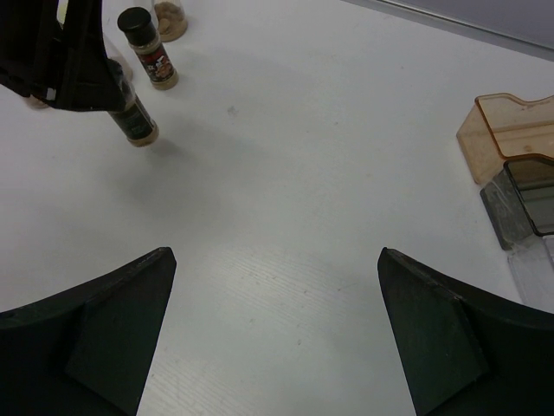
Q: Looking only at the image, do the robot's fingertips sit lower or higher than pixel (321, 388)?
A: The robot's fingertips are higher in the image.
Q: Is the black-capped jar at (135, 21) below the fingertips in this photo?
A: No.
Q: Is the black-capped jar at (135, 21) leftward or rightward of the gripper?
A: Horizontally, the black-capped jar at (135, 21) is offset from the gripper to the left.
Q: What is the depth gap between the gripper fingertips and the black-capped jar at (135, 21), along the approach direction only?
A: Along the tool axis, the black-capped jar at (135, 21) sits beyond the tool tip by 34.1 centimeters.
